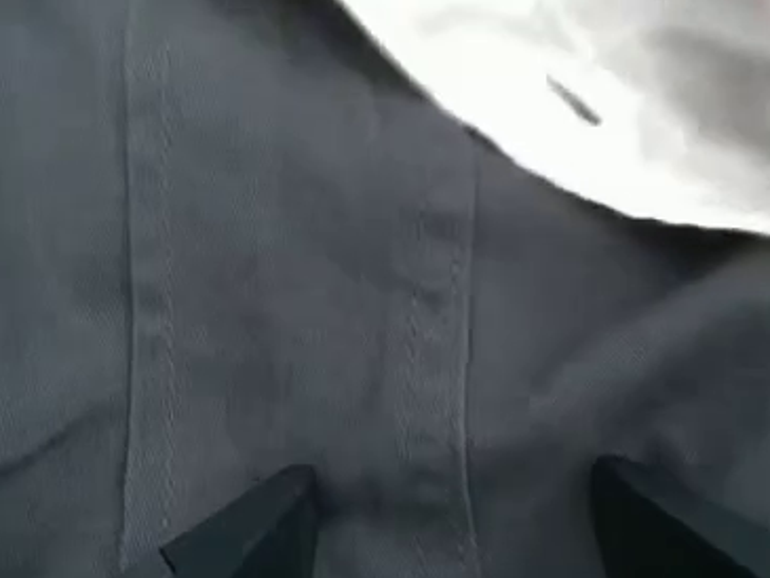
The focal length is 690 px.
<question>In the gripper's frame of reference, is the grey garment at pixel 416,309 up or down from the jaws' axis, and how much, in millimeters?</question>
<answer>Up: 26 mm.</answer>
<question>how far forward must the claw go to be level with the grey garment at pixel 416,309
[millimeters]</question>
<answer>18 mm.</answer>
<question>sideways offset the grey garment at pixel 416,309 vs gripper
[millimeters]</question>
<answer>Left: 7 mm.</answer>
